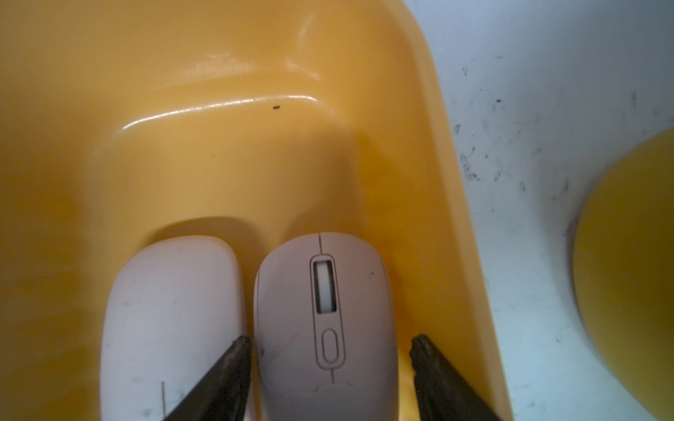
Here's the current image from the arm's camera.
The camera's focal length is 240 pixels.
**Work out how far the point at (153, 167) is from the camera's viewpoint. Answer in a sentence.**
From where the picture was taken, the point at (153, 167) is about 0.122 m away.

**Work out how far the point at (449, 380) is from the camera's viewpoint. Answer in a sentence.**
From where the picture was taken, the point at (449, 380) is about 0.070 m away.

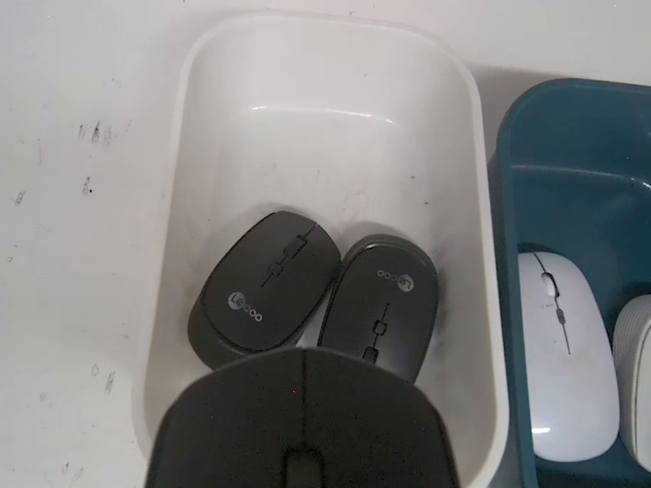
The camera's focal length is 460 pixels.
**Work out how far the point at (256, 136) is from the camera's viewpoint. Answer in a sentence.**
From where the picture was taken, the point at (256, 136) is about 0.312 m away.

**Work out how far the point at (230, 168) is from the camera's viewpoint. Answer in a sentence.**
From where the picture was taken, the point at (230, 168) is about 0.301 m away.

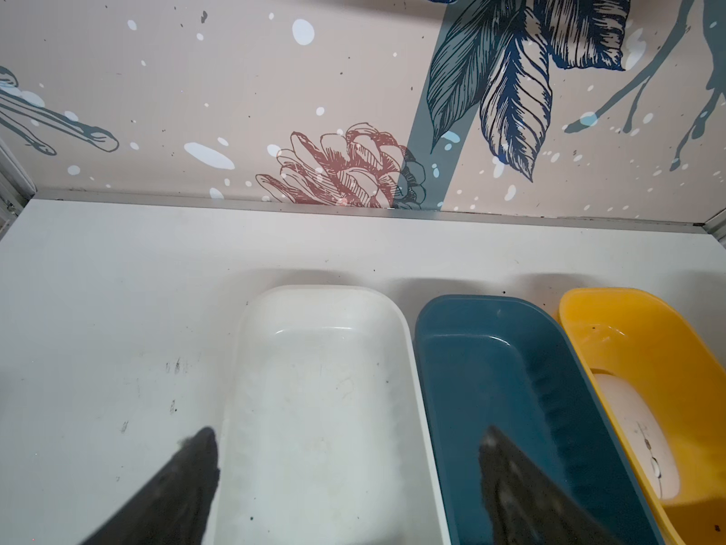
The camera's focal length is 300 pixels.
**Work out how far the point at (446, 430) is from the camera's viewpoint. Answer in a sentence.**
From where the picture was taken, the point at (446, 430) is about 0.317 m away.

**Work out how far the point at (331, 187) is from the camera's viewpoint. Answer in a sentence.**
From where the picture was taken, the point at (331, 187) is about 0.481 m away.

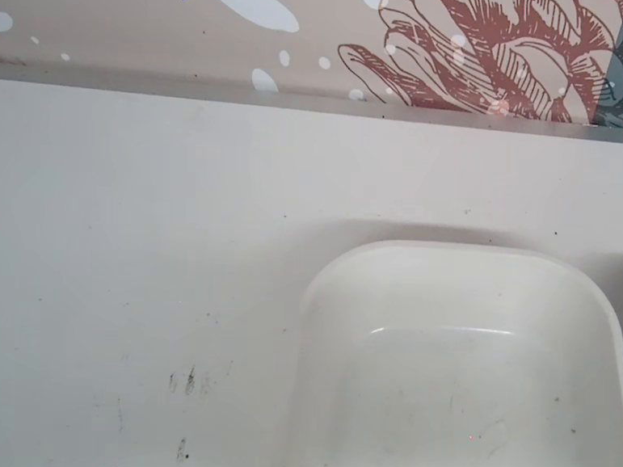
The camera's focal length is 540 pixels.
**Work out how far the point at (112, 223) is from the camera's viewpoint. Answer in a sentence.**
From where the picture was taken, the point at (112, 223) is about 0.406 m away.

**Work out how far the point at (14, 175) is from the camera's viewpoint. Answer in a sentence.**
From where the picture was taken, the point at (14, 175) is about 0.438 m away.

